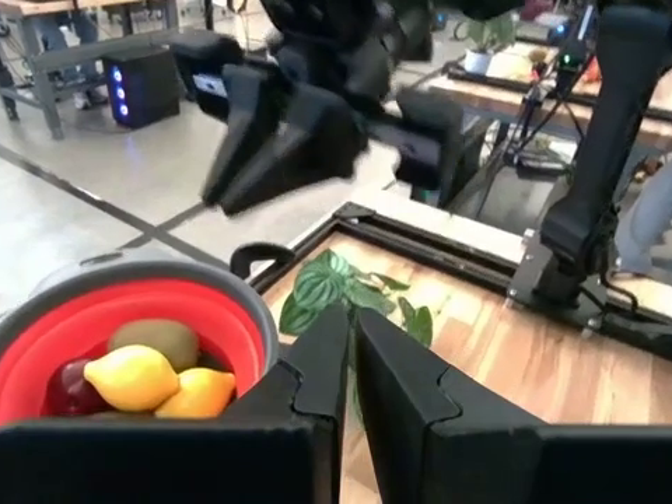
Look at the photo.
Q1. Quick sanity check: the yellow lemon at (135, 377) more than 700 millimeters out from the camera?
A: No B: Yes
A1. A

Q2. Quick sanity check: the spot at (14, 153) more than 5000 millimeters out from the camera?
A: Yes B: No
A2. B

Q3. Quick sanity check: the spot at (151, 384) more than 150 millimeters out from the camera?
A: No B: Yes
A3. B

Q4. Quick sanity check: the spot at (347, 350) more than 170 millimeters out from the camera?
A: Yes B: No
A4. B

